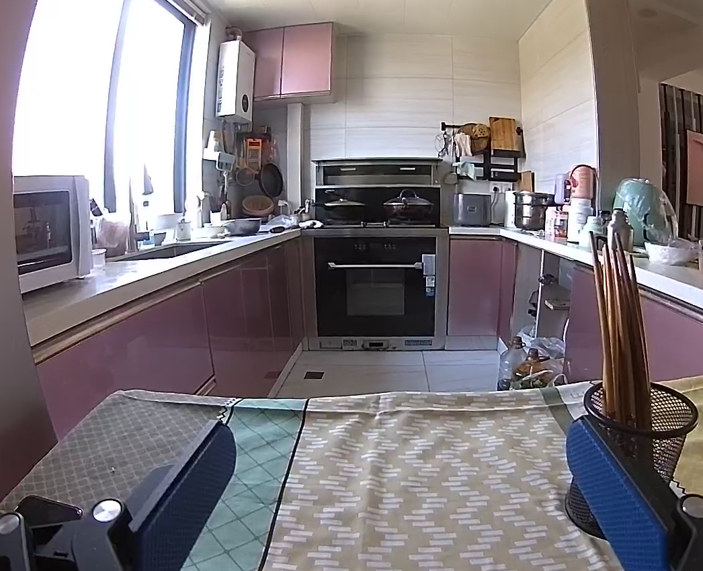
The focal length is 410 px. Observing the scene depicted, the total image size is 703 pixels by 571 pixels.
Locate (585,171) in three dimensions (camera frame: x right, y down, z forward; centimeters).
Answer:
(107.6, -55.1, 166.7)

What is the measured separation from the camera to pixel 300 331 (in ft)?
8.606

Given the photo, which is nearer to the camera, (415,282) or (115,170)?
(115,170)

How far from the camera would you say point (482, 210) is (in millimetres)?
2549

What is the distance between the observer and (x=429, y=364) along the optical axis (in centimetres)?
238.4

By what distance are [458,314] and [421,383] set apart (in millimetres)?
616

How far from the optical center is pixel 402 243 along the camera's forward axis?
2.500 m

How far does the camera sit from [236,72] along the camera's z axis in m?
2.358

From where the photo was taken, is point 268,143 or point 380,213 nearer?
point 380,213

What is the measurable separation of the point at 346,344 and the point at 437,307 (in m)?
0.633

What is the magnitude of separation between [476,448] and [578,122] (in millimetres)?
2088

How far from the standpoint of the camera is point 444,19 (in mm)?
2409

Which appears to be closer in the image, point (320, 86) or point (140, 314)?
point (140, 314)

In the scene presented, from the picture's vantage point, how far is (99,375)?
69.6 cm

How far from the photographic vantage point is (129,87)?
1693mm

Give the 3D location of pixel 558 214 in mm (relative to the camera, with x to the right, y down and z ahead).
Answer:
(1023, -366, 1861)

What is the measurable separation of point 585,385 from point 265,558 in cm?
41.0
